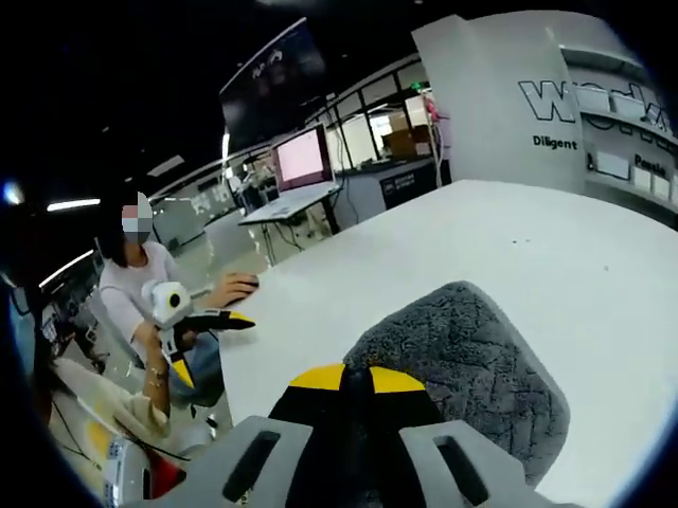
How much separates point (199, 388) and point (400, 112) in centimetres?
431.8

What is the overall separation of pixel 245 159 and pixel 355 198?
4.456 metres

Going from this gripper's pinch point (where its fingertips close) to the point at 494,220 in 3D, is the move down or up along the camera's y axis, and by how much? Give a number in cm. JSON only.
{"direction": "up", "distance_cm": 17.4}

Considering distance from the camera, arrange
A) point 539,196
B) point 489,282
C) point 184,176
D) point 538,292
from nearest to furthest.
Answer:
point 538,292
point 489,282
point 539,196
point 184,176

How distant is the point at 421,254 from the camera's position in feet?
1.522

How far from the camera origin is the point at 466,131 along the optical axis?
6.563 feet

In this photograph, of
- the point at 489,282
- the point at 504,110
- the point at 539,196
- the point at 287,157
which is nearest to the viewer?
the point at 489,282

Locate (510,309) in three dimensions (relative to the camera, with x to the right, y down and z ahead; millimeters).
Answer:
(226, 65, 260)

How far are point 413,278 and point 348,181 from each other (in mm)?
2313

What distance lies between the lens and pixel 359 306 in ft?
1.216

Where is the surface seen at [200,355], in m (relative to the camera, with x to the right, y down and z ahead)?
(-0.403, 0.241, 0.460)

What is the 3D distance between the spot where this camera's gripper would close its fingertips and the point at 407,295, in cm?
24.6

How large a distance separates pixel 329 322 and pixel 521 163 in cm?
262.9

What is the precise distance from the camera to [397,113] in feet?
10.831

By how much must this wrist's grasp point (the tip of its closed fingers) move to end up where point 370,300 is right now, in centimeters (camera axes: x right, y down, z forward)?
(1.9, 0.6, 25.1)

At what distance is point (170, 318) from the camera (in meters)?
0.263

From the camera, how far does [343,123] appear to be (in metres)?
4.392

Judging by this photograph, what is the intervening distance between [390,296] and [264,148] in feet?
21.044

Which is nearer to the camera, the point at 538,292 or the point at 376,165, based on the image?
the point at 538,292

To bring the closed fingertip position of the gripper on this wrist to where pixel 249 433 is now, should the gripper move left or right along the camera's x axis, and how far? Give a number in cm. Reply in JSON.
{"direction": "left", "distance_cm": 4.5}

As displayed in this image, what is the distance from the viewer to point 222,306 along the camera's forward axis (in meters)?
0.475

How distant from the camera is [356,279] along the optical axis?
44.5cm

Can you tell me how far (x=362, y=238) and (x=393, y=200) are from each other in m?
1.817

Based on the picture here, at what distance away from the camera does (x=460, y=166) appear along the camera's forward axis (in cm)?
229.7

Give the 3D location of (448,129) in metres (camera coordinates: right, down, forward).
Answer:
(1.137, -1.597, 2.127)

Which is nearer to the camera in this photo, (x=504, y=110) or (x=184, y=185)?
(x=504, y=110)

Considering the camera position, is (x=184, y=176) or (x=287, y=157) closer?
(x=287, y=157)
